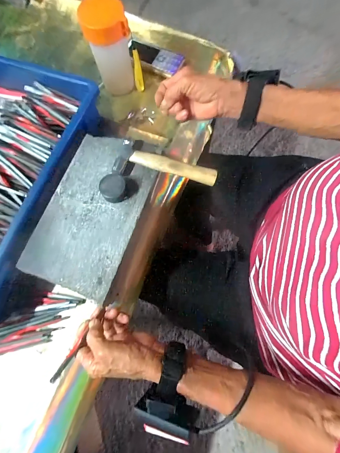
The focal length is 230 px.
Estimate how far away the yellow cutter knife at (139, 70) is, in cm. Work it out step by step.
Edges: (134, 49), (140, 91)
Physical size parallel to the image plane ≈ 7.9 cm
Size in pixels = √((140 - 134)² + (91 - 49)²) = 42 px
Depth = focal length × physical size / size in pixels = 230 × 7.9 / 42 = 43.3 cm
